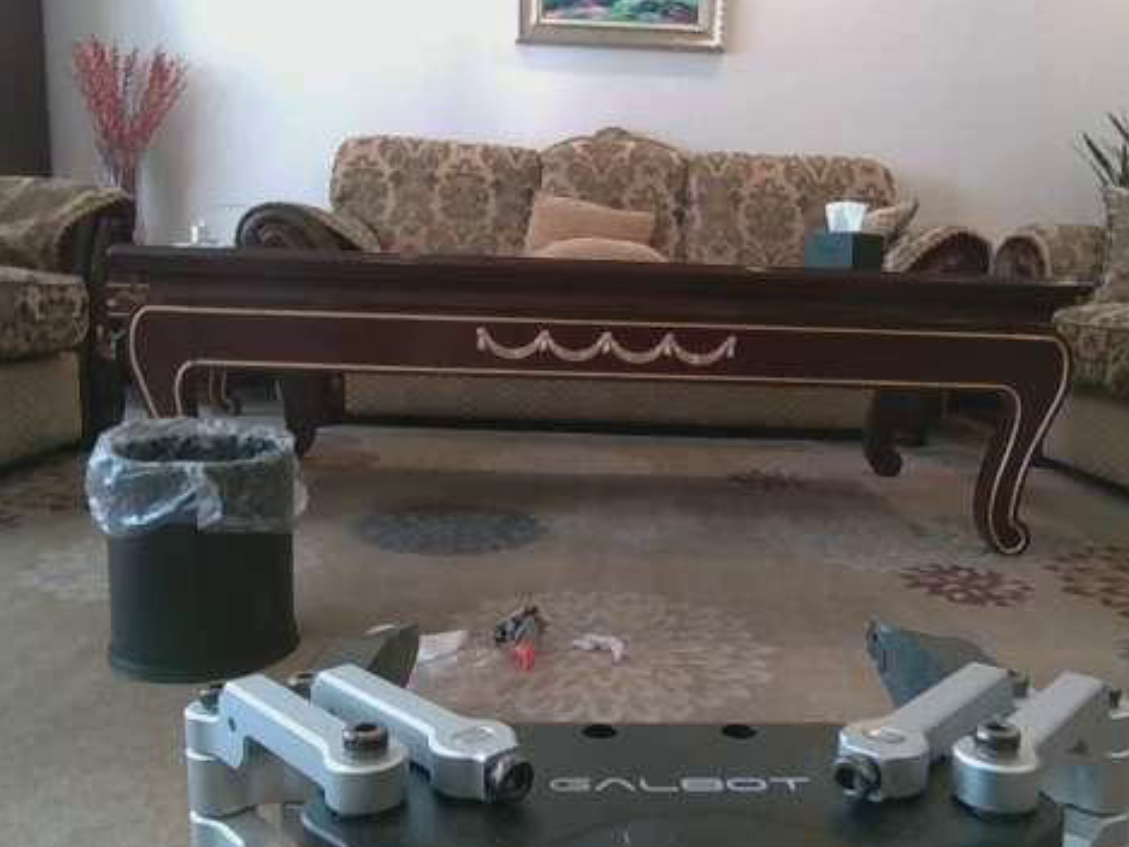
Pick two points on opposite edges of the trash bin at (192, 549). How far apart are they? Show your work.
True span: about 20.7 cm
Edge pixels: (109, 549), (292, 549)
Span in the image = 292 - 109 = 183 px
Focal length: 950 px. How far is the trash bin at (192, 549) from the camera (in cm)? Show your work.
Distance from the camera = focal length * true span / span in the image = 950 * 20.7 / 183 = 107.5 cm
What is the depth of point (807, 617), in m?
1.380
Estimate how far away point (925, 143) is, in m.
3.667
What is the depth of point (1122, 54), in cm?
362.8
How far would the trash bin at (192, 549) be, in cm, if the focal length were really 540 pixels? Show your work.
Distance from the camera = focal length * true span / span in the image = 540 * 20.7 / 183 = 61.1 cm
